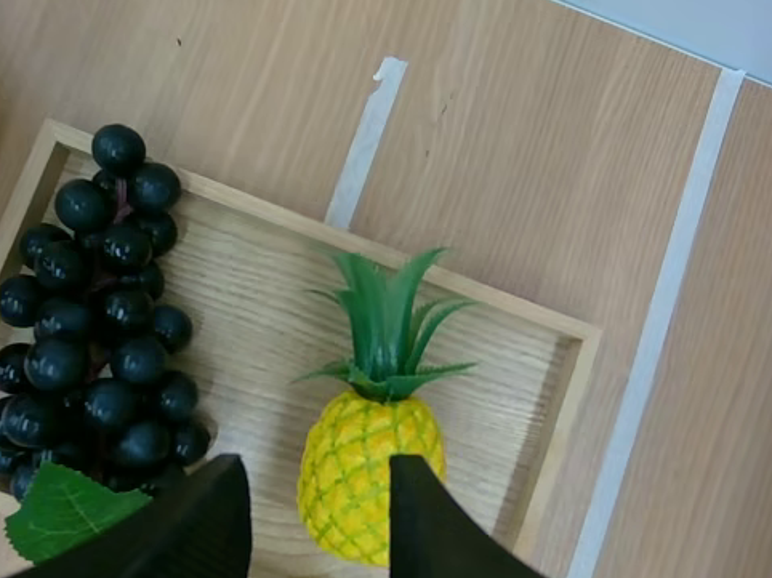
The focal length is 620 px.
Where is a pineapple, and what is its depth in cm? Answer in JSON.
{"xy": [373, 423], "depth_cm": 23.2}
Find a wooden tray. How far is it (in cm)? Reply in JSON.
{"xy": [245, 260], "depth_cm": 28.2}
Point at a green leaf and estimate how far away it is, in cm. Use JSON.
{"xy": [68, 508], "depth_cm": 22.7}
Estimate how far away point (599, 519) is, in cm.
29.8
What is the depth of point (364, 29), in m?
0.301
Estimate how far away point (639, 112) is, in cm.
31.0
